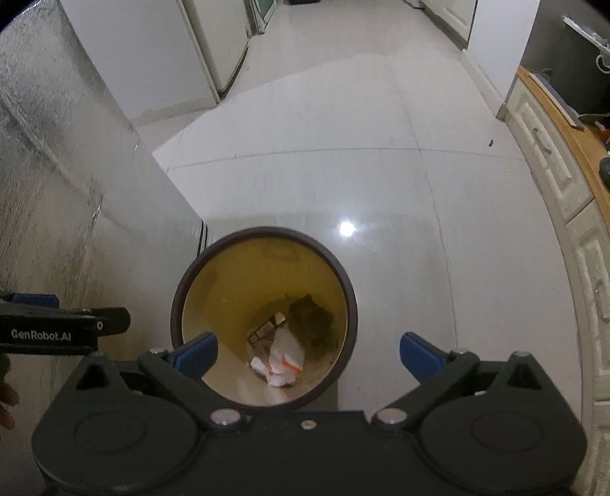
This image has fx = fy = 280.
(1) Figure out the depth difference between pixel (x=262, y=50) and the closer white fridge seen at (x=127, y=216)
Options: 1356 millimetres | 703 millimetres
Solution: 703 millimetres
(2) Could you estimate how far pixel (x=516, y=310) is from the camera?
Options: 1336 millimetres | 557 millimetres | 863 millimetres
Solution: 557 millimetres
(3) Tell me how far into the scene pixel (x=480, y=282) sits, measured from the camera.
Options: 594 millimetres | 947 millimetres
Solution: 594 millimetres
(4) please estimate depth for pixel (x=116, y=303)
Options: 354 millimetres | 544 millimetres
Solution: 354 millimetres
(5) Quick one: depth of pixel (x=366, y=150)?
Options: 1660 millimetres | 763 millimetres | 351 millimetres
Solution: 763 millimetres
(6) From where this photo was taken, how far away is pixel (x=204, y=49)?
Options: 714 millimetres | 484 millimetres
Solution: 714 millimetres
(7) Work out how far pixel (x=389, y=301) is from the camera's viewpoint.
Options: 602 millimetres | 259 millimetres | 395 millimetres | 170 millimetres
Solution: 602 millimetres
